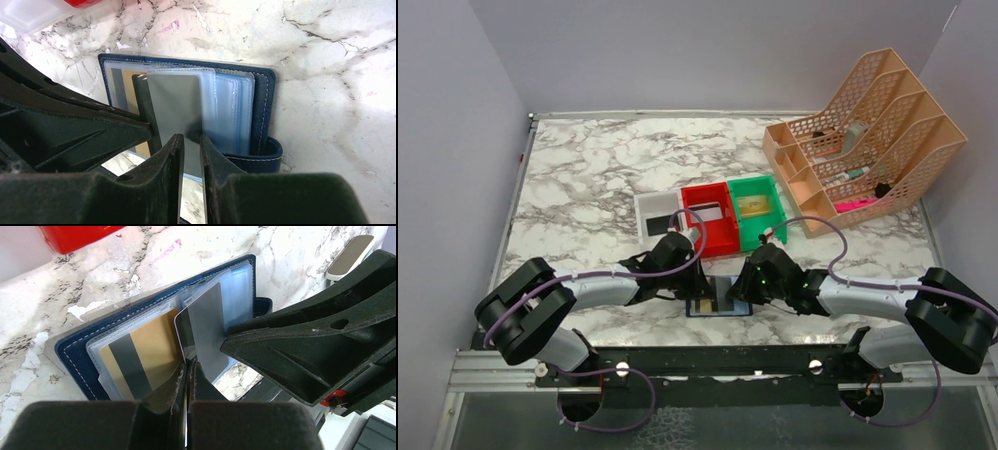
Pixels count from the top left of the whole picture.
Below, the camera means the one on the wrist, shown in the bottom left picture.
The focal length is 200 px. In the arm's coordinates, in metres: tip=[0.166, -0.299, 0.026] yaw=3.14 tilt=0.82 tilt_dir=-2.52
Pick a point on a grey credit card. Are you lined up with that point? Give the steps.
Grey credit card: at (210, 323)
Going straight down, the gripper lands at: (177, 358)
Offset right in the image ≈ 0.025 m
Offset up in the image ≈ 0.025 m
Image right, in the arm's axes = (cos(yaw), sin(yaw)) = (cos(3.14), sin(3.14)) = (-1.000, 0.002)
Image up, in the arm's axes = (-sin(yaw), cos(yaw)) = (-0.002, -1.000)
Move = offset right × image right + offset up × image up = 0.025 × (-1.000, 0.002) + 0.025 × (-0.002, -1.000) = (-0.025, -0.025) m
Goal = tip + move = (0.166, -0.299) + (-0.025, -0.025) = (0.141, -0.324) m
Distance to move = √((-0.025)² + (-0.025)²) = 0.035 m
Lined up (within 0.02 m)? 0.035 ≥ 0.02, so no
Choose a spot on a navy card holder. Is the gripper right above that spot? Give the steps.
Navy card holder: at (70, 352)
Going straight down, the gripper lands at: (177, 358)
Offset right in the image ≈ -0.069 m
Offset up in the image ≈ 0.033 m
Image right, in the arm's axes = (cos(yaw), sin(yaw)) = (cos(3.14), sin(3.14)) = (-1.000, 0.002)
Image up, in the arm's axes = (-sin(yaw), cos(yaw)) = (-0.002, -1.000)
Move = offset right × image right + offset up × image up = -0.069 × (-1.000, 0.002) + 0.033 × (-0.002, -1.000) = (0.069, -0.033) m
Goal = tip + move = (0.166, -0.299) + (0.069, -0.033) = (0.235, -0.332) m
Distance to move = √(0.069² + (-0.033)²) = 0.076 m
Lined up (within 0.02 m)? 0.076 ≥ 0.02, so no
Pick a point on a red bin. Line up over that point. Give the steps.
Red bin: at (75, 235)
Going straight down, the gripper lands at: (177, 358)
Offset right in the image ≈ -0.062 m
Offset up in the image ≈ 0.083 m
Image right, in the arm's axes = (cos(yaw), sin(yaw)) = (cos(3.14), sin(3.14)) = (-1.000, 0.002)
Image up, in the arm's axes = (-sin(yaw), cos(yaw)) = (-0.002, -1.000)
Move = offset right × image right + offset up × image up = -0.062 × (-1.000, 0.002) + 0.083 × (-0.002, -1.000) = (0.062, -0.083) m
Goal = tip + move = (0.166, -0.299) + (0.062, -0.083) = (0.228, -0.382) m
Distance to move = √(0.062² + (-0.083)²) = 0.104 m
Lined up to begin with (within 0.02 m)? 0.104 ≥ 0.02, so no
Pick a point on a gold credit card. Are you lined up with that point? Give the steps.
Gold credit card: at (149, 338)
Going straight down, the gripper lands at: (177, 358)
Offset right in the image ≈ -0.026 m
Offset up in the image ≈ 0.028 m
Image right, in the arm's axes = (cos(yaw), sin(yaw)) = (cos(3.14), sin(3.14)) = (-1.000, 0.002)
Image up, in the arm's axes = (-sin(yaw), cos(yaw)) = (-0.002, -1.000)
Move = offset right × image right + offset up × image up = -0.026 × (-1.000, 0.002) + 0.028 × (-0.002, -1.000) = (0.026, -0.028) m
Goal = tip + move = (0.166, -0.299) + (0.026, -0.028) = (0.192, -0.327) m
Distance to move = √(0.026² + (-0.028)²) = 0.038 m
Lined up (within 0.02 m)? 0.038 ≥ 0.02, so no
